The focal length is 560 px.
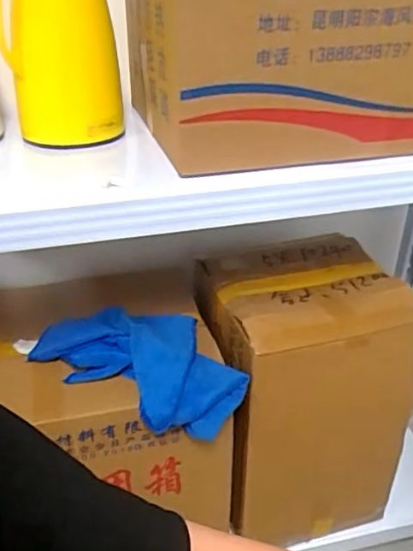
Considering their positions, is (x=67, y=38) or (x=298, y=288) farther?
(x=298, y=288)

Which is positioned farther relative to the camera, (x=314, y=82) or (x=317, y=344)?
(x=317, y=344)

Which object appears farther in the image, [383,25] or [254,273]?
[254,273]

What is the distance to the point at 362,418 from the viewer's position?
1006 millimetres

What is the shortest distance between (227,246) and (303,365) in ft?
1.15

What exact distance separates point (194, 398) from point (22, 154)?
0.44 metres

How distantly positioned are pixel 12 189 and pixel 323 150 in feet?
1.51

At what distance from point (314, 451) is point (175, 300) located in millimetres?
378

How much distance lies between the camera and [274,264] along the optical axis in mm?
1034

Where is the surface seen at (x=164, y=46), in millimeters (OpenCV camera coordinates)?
(-51, -274, 691)

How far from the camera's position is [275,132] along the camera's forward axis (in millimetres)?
705

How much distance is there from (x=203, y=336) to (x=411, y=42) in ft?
1.83

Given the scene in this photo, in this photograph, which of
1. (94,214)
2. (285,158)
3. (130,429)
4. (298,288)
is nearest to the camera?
(94,214)

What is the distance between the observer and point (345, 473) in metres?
1.06

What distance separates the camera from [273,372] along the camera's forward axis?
85.5 cm

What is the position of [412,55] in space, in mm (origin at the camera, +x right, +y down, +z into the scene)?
(243, -259, 691)

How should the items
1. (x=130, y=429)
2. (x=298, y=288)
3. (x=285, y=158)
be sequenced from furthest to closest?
(x=298, y=288) → (x=130, y=429) → (x=285, y=158)

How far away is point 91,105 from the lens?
0.92m

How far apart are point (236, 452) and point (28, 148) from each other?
0.58 m

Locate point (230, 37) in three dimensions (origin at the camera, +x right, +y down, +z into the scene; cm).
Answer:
(2.7, -27.0, 65.7)

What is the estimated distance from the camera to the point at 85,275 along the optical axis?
3.780 feet

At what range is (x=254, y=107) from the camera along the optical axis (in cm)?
67.9

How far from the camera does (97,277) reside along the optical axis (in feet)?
3.77
